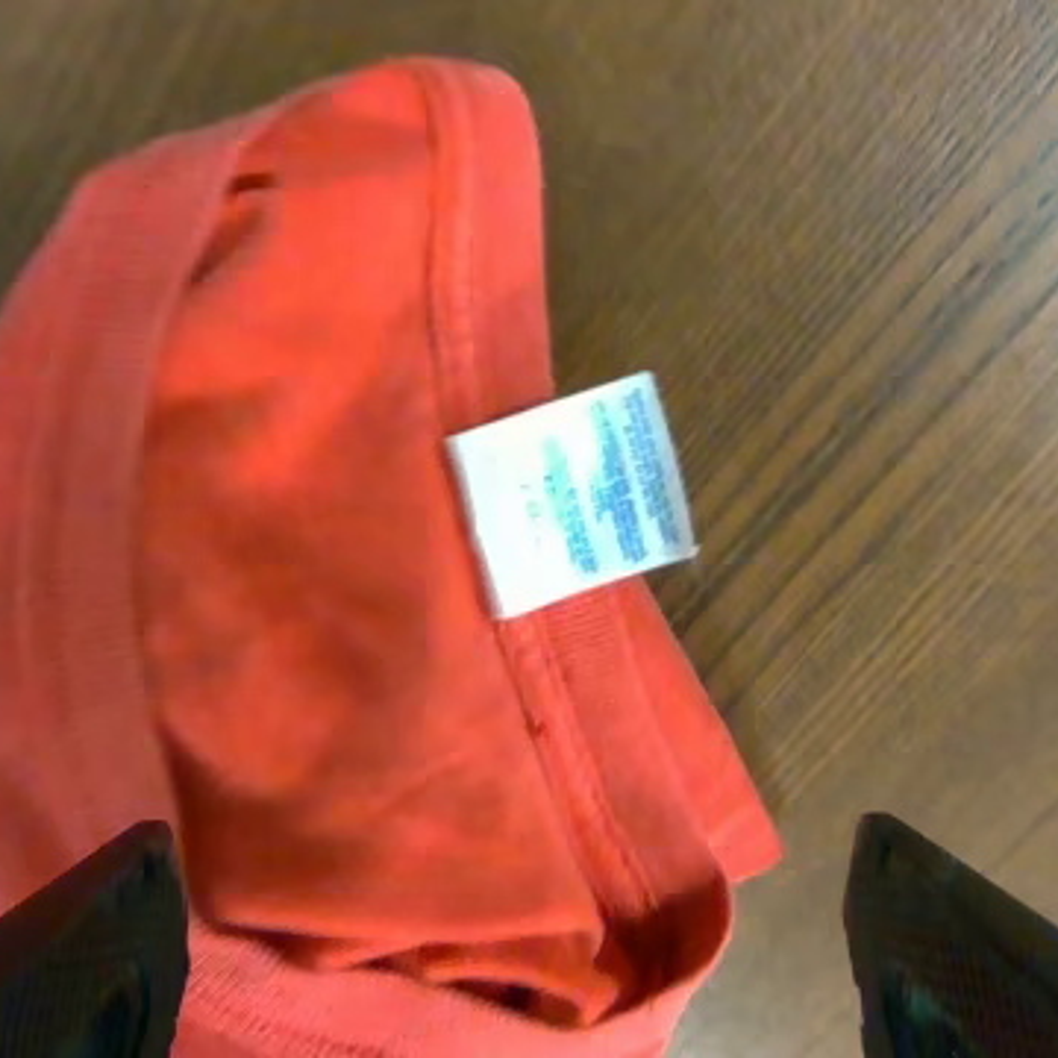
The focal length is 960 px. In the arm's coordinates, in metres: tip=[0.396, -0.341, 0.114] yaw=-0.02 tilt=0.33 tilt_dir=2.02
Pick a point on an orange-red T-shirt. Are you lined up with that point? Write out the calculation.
Orange-red T-shirt: pixel (104, 615)
Where the gripper would land: (587, 642)
Offset right in the picture ≈ -0.079 m
Offset up in the picture ≈ 0.007 m
Picture right, in the arm's axes = (cos(yaw), sin(yaw)) = (cos(-0.02), sin(-0.02)) = (1.000, -0.020)
Picture up, in the arm's axes = (-sin(yaw), cos(yaw)) = (0.020, 1.000)
Move = offset right × picture right + offset up × picture up = -0.079 × (1.000, -0.020) + 0.007 × (0.020, 1.000) = (-0.079, 0.009) m
New position = tip + move = (0.396, -0.341) + (-0.079, 0.009) = (0.317, -0.332) m
Distance to move = √((-0.079)² + 0.009²) = 0.080 m
Lined up (within 0.02 m)? 0.080 ≥ 0.02, so no
